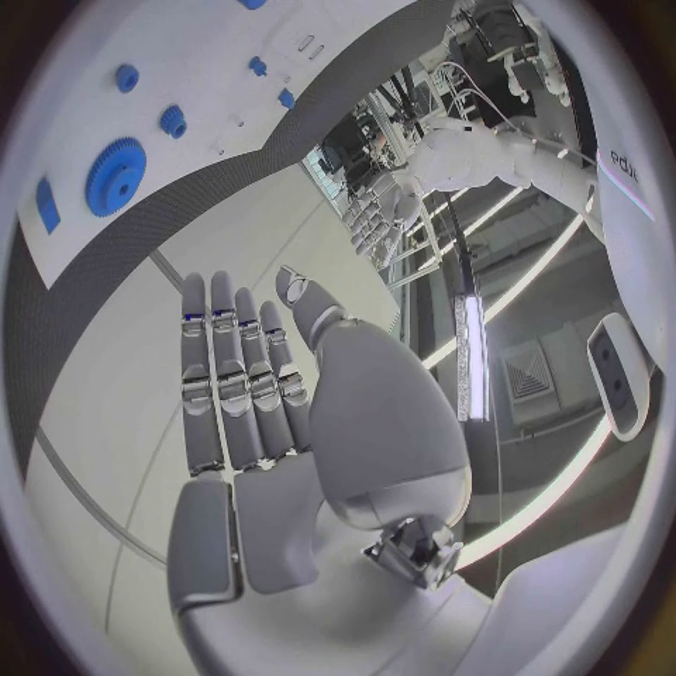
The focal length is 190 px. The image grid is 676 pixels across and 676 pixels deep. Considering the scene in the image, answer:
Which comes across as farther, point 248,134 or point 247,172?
point 247,172

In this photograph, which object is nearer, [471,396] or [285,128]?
[285,128]

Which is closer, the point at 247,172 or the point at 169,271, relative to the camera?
the point at 247,172

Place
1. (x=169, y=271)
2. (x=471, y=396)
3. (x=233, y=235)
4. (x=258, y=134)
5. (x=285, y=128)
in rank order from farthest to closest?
1. (x=233, y=235)
2. (x=169, y=271)
3. (x=471, y=396)
4. (x=285, y=128)
5. (x=258, y=134)

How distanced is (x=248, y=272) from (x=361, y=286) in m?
0.89

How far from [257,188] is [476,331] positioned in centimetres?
136.5

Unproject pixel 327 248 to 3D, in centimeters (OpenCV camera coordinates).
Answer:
(-3.6, -54.7, 139.4)

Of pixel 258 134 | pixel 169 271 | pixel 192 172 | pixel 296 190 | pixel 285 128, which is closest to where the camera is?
pixel 192 172

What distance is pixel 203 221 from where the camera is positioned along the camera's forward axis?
32.32 inches

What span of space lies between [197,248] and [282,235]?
0.55 meters

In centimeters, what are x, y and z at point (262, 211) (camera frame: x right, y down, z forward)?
(-44.7, -65.0, 107.6)

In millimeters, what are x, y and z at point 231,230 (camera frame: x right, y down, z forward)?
(-577, -496, 937)

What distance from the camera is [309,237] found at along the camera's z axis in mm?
1299

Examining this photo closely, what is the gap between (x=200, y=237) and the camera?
811 mm

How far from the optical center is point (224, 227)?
90.8cm

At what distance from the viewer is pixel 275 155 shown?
42.9cm

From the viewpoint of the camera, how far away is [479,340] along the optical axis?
0.57m

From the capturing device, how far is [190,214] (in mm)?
301

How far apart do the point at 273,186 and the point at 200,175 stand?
3.644 feet

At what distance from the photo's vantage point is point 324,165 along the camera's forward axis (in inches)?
66.29

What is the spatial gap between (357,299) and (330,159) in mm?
1237

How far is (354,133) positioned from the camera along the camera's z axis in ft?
4.48

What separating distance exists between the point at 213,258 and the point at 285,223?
53.5 cm
